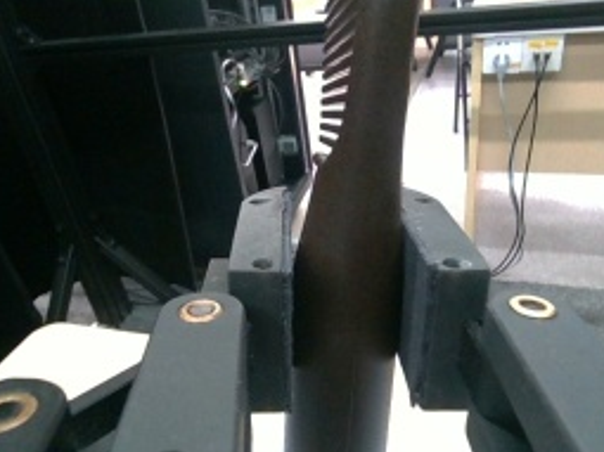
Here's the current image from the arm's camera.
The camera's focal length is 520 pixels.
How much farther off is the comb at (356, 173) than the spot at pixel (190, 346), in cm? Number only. 2.3
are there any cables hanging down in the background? yes, on the right
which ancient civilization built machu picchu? the inca
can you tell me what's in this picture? a dark robot gripper is holding a brown comb-like object with teeth along one edge, with black frames, cables and power sockets in the background.
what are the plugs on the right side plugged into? white wall sockets
